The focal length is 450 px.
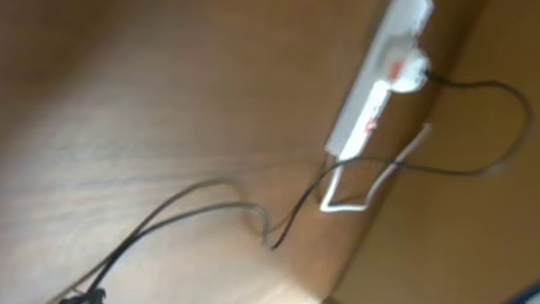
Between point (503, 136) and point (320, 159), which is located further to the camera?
point (503, 136)

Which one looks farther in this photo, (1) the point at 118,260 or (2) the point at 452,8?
(2) the point at 452,8

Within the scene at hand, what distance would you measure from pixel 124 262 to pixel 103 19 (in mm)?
187

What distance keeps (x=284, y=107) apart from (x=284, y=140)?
43 mm

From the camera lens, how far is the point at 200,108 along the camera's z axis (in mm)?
326

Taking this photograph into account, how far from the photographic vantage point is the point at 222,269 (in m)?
0.483

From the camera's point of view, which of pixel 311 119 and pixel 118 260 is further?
pixel 311 119

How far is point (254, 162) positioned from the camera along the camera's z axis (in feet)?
1.384

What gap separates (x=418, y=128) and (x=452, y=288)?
322 mm

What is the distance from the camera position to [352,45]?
1.509ft

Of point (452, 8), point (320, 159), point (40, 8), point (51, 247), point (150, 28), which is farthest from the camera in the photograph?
point (452, 8)

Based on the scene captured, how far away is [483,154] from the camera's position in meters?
0.792

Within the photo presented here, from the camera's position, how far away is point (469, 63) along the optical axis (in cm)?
80.4

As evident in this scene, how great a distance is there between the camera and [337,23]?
41.5 cm

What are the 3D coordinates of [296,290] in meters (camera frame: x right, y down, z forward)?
(0.047, 0.236, 0.749)

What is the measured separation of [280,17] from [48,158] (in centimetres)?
18.9

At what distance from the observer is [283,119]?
1.391 ft

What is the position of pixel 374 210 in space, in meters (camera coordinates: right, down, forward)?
(0.216, 0.119, 0.894)

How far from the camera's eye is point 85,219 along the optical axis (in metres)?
0.294

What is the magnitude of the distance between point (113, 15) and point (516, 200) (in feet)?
2.477

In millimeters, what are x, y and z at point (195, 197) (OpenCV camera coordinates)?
(-60, 38, 376)

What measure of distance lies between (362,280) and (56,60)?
2.755ft

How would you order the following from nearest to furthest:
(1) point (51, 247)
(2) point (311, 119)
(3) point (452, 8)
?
(1) point (51, 247) → (2) point (311, 119) → (3) point (452, 8)
